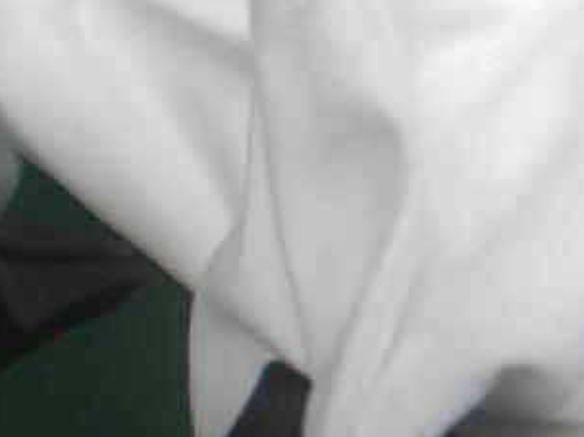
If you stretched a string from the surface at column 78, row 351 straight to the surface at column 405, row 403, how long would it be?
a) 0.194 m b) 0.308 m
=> b)
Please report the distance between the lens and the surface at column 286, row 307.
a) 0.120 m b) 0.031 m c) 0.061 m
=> a)
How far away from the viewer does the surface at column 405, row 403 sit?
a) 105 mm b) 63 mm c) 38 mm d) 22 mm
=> a)
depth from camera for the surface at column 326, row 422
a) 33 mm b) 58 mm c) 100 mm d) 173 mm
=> c)
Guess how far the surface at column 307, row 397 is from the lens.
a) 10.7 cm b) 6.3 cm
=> a)
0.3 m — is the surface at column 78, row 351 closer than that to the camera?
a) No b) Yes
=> a)
